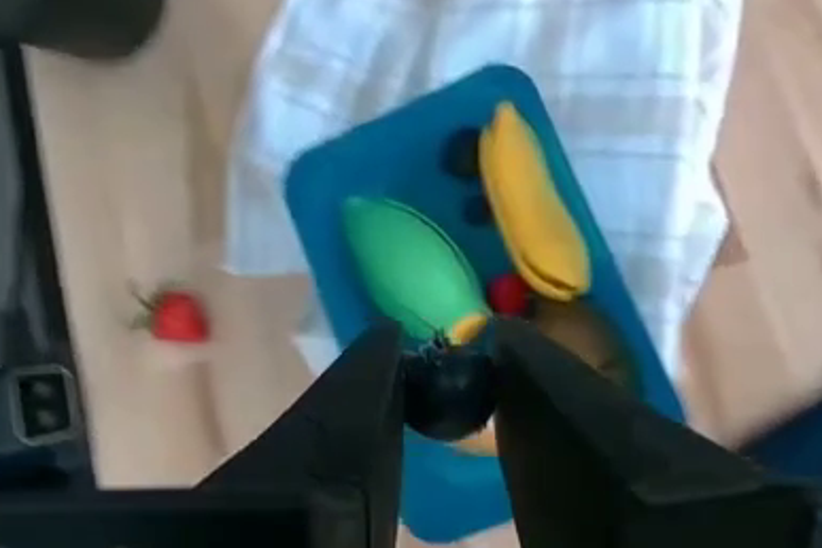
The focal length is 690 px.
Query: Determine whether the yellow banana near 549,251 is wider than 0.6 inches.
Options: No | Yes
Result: Yes
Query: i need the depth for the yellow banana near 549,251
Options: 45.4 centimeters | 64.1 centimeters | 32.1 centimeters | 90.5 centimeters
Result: 32.1 centimeters
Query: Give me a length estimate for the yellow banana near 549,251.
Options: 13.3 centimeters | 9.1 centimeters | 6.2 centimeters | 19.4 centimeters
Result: 9.1 centimeters
